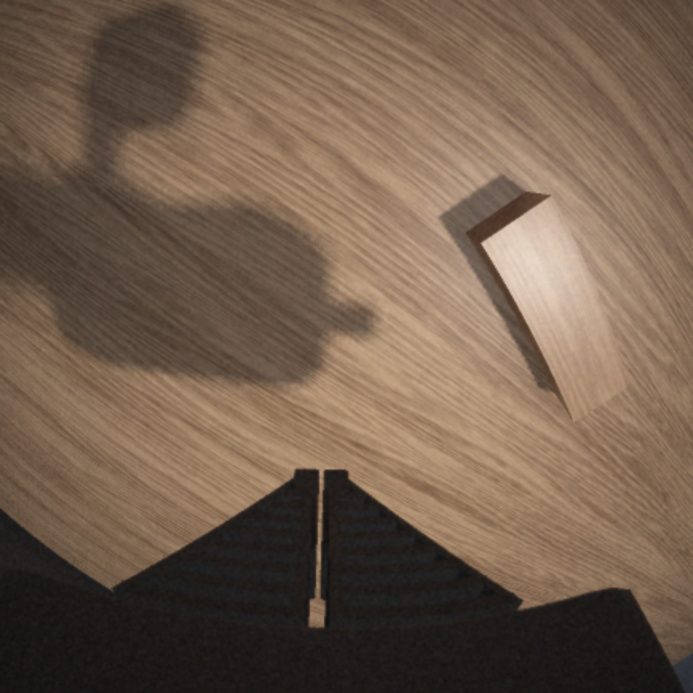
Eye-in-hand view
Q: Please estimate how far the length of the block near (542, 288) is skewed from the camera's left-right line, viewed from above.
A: 53 deg
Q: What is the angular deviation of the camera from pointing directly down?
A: 25 deg
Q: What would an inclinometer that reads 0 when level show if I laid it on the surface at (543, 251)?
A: 0 deg
